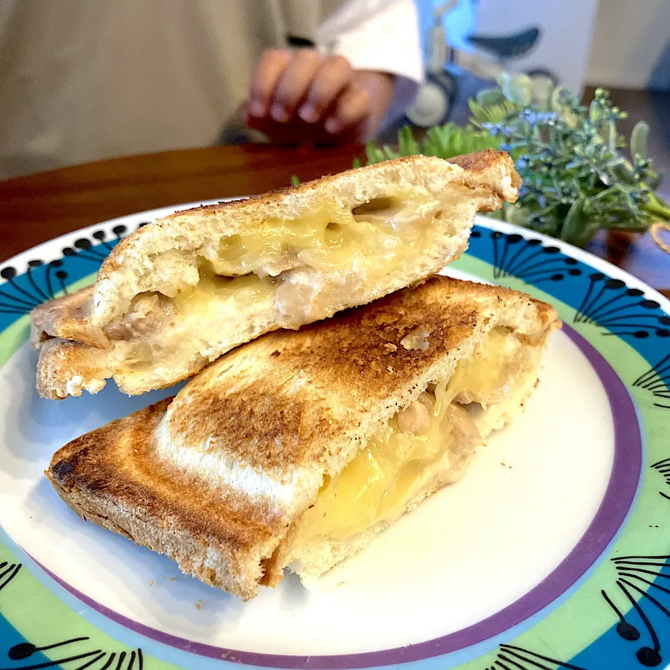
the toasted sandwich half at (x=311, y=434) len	12 centimeters
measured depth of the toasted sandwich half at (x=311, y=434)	21 centimeters
